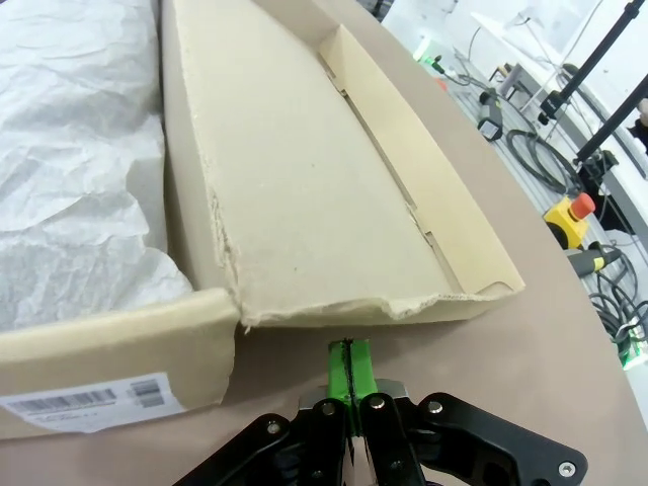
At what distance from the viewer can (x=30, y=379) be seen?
5.6 cm

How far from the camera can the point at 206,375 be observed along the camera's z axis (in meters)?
0.093

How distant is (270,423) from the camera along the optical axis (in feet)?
0.308

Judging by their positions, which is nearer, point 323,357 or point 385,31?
point 323,357

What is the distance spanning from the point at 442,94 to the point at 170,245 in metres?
0.410

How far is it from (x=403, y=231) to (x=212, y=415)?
6.26 inches

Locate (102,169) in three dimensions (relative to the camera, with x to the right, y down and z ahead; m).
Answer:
(-0.094, -0.038, 0.126)

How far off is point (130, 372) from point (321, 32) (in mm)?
403

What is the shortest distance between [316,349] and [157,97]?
0.182 m

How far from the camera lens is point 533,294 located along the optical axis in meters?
0.289

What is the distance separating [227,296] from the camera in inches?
2.90

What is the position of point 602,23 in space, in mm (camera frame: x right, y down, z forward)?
(718, -632, 617)

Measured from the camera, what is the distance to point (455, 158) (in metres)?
0.352

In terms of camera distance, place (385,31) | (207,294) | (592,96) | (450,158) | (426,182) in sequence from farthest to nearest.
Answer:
(592,96), (385,31), (450,158), (426,182), (207,294)

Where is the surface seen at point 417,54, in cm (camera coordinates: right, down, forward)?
(17.8, -43.2, 66.2)

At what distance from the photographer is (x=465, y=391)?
21.6 centimetres

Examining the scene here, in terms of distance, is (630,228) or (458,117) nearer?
(458,117)

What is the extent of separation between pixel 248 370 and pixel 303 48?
324mm

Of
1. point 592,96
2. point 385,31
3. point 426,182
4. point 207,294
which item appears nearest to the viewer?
point 207,294

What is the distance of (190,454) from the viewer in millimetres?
147

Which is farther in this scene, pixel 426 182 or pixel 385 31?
pixel 385 31

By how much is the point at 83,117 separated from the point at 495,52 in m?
1.162

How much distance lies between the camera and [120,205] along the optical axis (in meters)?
0.125
